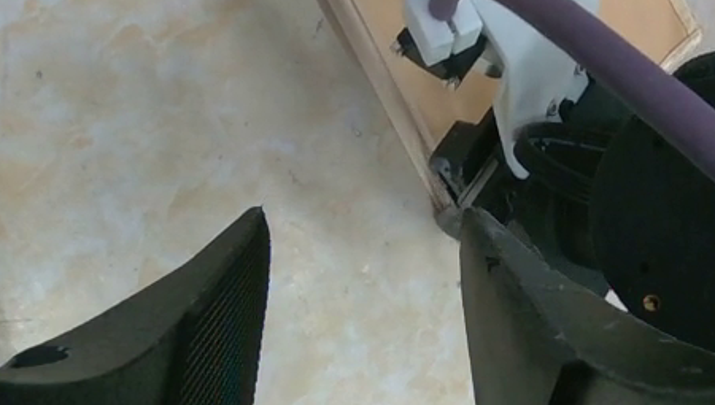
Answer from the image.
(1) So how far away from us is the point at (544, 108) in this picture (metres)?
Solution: 0.226
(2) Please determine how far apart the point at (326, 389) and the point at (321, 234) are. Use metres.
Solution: 0.074
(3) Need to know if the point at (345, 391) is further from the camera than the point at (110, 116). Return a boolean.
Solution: true
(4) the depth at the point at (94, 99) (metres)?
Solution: 0.264
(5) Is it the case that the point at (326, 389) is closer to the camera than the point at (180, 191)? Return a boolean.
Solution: false
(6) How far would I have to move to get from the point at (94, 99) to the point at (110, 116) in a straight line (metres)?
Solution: 0.009
